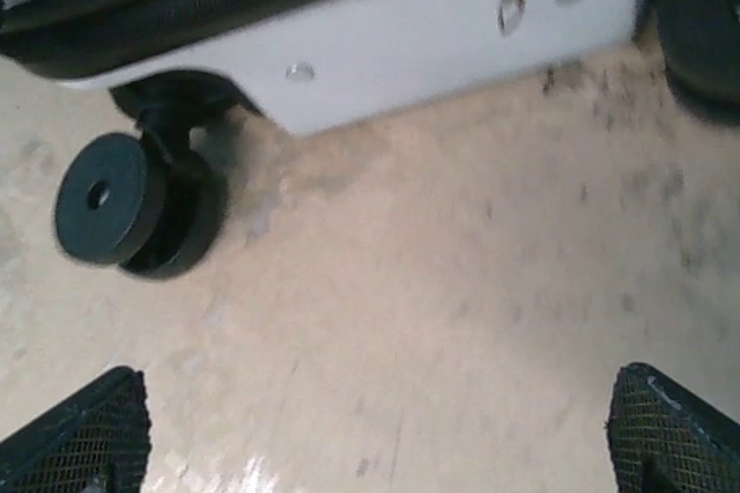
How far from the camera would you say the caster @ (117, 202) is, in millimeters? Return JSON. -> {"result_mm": 256}
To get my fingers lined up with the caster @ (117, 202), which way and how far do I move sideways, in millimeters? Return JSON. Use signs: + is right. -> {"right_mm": -105}
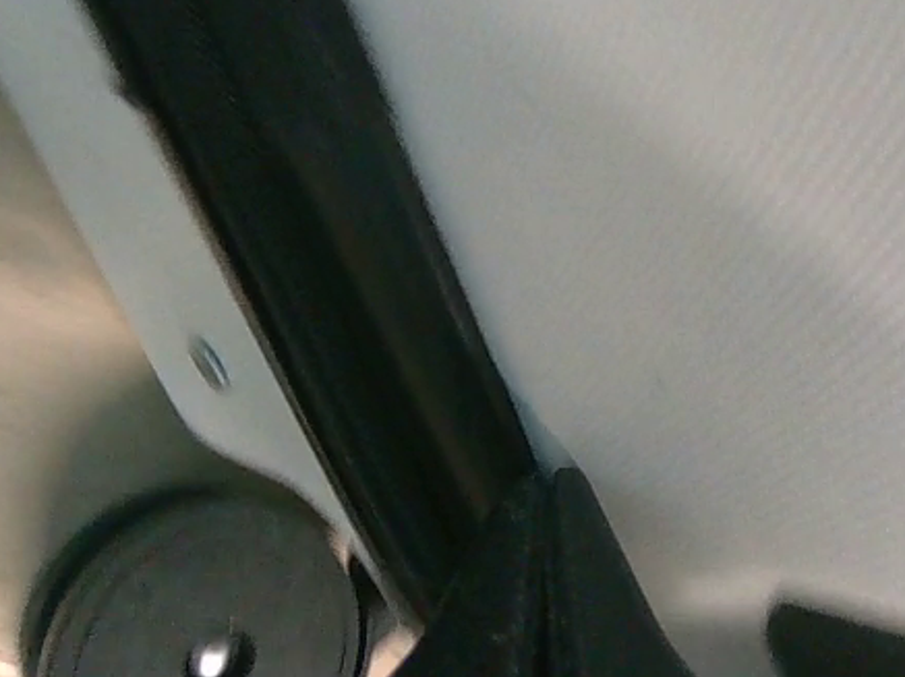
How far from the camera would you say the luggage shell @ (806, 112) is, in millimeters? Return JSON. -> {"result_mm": 59}
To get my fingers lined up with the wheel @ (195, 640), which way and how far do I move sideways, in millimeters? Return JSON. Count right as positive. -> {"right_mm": -74}
